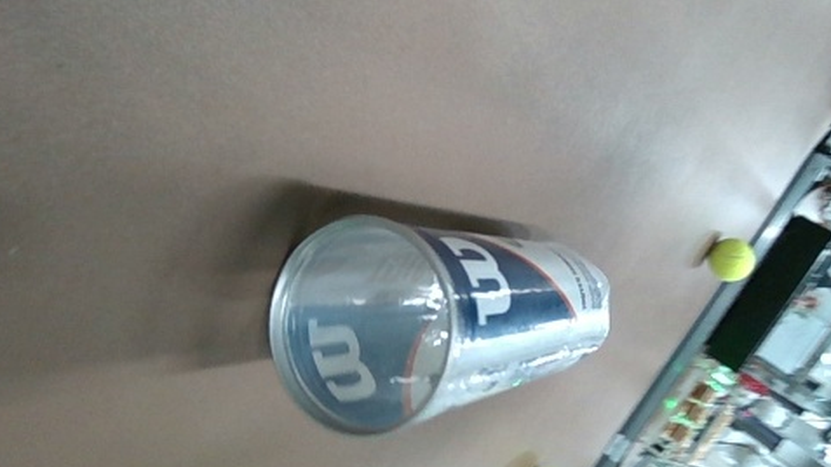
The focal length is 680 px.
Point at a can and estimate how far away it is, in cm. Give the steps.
Pixel: (431, 321)
Edge pixels: (424, 420), (452, 231)
Size in pixels = √((452 - 424)² + (420 - 231)²) = 191 px
Physical size ≈ 7.1 cm
Depth = focal length × physical size / size in pixels = 680 × 7.1 / 191 = 25.3 cm
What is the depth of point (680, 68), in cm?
46.2
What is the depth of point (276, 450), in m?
0.318
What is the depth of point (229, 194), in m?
0.203
